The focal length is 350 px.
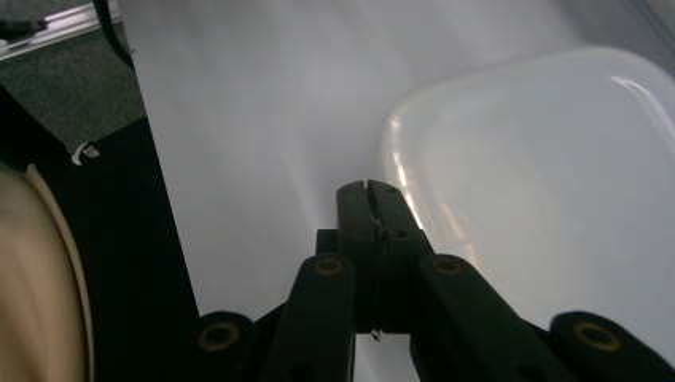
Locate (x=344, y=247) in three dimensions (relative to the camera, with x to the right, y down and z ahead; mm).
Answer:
(2, 13, 78)

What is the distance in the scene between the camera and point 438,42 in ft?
0.672

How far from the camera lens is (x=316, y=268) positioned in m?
0.070

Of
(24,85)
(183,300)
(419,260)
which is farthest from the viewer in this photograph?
(24,85)

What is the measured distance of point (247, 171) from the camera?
186 mm

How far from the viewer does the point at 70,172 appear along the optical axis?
19.4cm

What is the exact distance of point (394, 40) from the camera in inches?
8.08

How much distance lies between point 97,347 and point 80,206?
0.075 m

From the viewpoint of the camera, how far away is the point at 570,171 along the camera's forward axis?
0.183 metres

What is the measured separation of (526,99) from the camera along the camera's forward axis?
7.62 inches

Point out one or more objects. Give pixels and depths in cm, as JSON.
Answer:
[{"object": "container", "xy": [550, 198], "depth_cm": 17.9}]

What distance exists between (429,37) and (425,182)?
0.091 m

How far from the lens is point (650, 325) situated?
16.4 cm

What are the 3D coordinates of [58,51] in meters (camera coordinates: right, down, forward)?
(-0.774, -0.386, 0.953)

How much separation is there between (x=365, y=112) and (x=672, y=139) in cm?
16.8

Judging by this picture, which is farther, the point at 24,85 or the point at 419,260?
the point at 24,85

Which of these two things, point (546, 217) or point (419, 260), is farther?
point (546, 217)

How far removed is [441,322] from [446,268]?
1.4 cm
